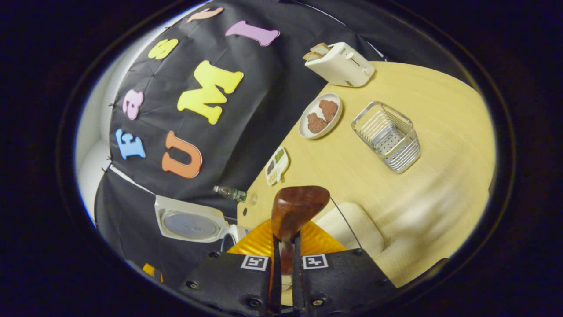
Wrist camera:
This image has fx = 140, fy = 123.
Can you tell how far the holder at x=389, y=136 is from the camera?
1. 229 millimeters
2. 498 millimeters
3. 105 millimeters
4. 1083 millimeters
1
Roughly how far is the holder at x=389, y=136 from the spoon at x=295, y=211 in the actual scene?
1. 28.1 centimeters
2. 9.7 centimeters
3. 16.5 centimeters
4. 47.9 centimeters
1
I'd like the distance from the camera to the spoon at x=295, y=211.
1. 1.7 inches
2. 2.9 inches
2
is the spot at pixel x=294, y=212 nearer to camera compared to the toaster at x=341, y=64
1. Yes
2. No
1
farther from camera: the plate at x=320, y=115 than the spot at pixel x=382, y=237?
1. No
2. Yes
2
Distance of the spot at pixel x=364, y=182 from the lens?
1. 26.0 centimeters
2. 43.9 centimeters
1
